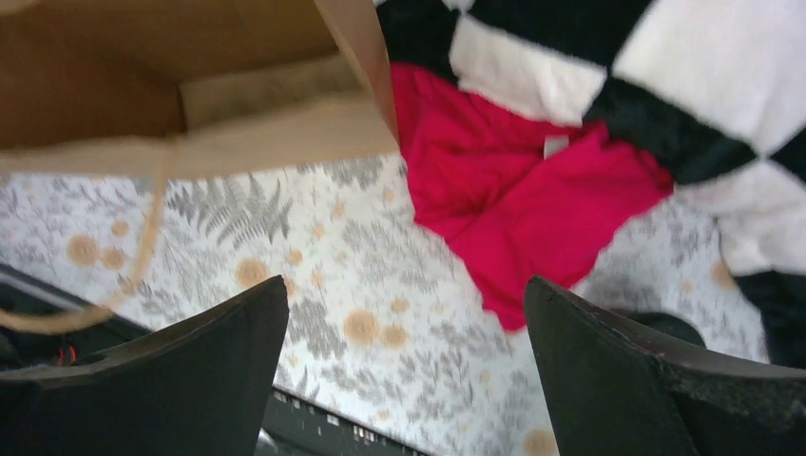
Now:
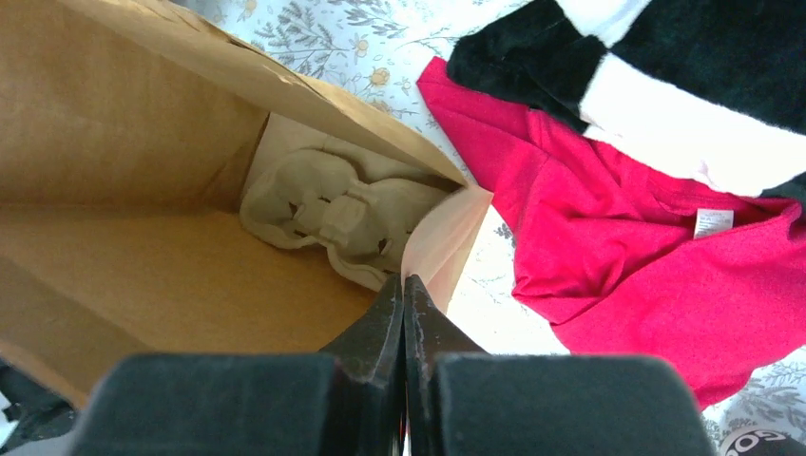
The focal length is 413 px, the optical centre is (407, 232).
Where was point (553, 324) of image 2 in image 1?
[447, 239]
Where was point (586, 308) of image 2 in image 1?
[472, 223]
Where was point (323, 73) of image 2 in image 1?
hidden
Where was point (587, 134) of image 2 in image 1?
[461, 87]
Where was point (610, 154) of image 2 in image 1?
[480, 103]
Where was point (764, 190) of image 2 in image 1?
[583, 117]
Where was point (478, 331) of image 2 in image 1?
[390, 257]
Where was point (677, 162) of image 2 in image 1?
[525, 101]
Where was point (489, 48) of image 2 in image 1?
[383, 25]
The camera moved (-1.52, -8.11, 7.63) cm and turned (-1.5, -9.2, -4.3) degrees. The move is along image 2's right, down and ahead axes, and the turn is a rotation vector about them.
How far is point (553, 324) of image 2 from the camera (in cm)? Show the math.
In image 1: (447, 239)
Lens distortion: small
Corrected for the turn = (447, 239) rotated by (1.5, 9.2, 4.3) degrees = (515, 234)
Disparity in y = 234 - 324 = -90 px
Pixels from centre = 234 - 232 = 2 px
Depth = (focal length * move down - pixels from centre * move ahead) / disparity = (413 * (-8.11) - 2 * 7.63) / (-90) = (-3349.43 - 15.26) / (-90) = -3364.69 / (-90) = 37.4 cm
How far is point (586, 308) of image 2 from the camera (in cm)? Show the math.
In image 1: (472, 223)
Lens distortion: small
Corrected for the turn = (472, 223) rotated by (1.5, 9.2, 4.3) degrees = (543, 219)
Disparity in y = 219 - 308 = -89 px
Pixels from centre = 219 - 232 = -13 px
Depth = (focal length * move down - pixels from centre * move ahead) / disparity = (413 * (-8.11) - (-13) * 7.63) / (-89) = (-3349.43 - (-99.19)) / (-89) = -3250.24 / (-89) = 36.5 cm
